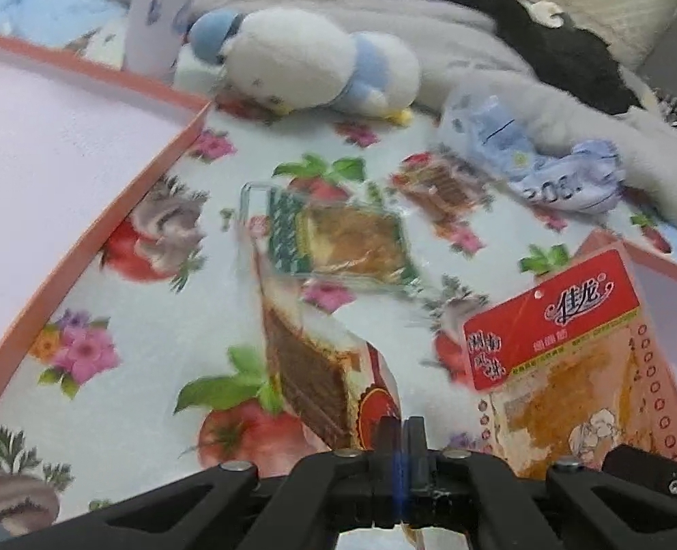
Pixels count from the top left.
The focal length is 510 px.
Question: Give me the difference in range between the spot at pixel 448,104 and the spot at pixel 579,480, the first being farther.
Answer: about 516 mm

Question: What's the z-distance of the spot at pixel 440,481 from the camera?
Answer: about 102 mm

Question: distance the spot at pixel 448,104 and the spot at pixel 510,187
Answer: about 130 mm

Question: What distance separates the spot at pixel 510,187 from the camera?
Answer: about 596 mm

